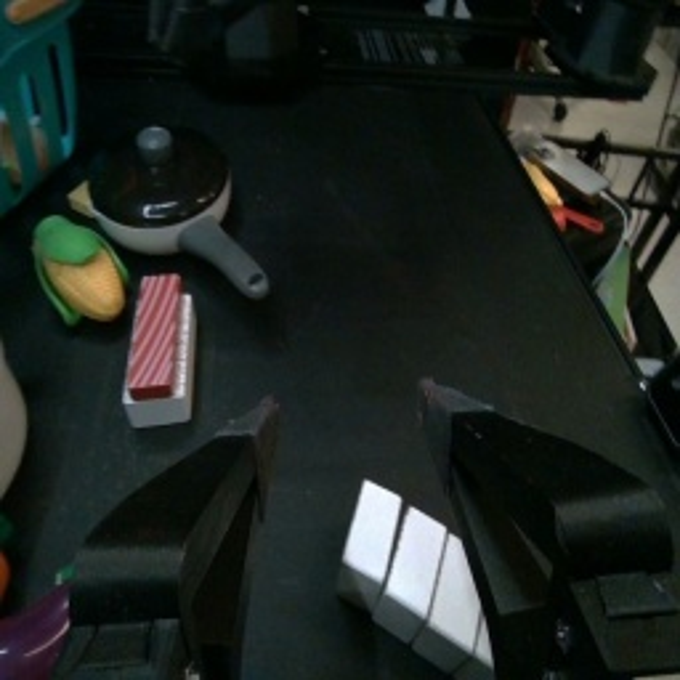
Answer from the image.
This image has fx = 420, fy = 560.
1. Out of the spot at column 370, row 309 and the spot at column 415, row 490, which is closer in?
the spot at column 415, row 490
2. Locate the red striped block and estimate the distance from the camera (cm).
column 158, row 351, 25 centimetres
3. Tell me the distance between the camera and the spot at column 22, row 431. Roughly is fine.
about 24 centimetres
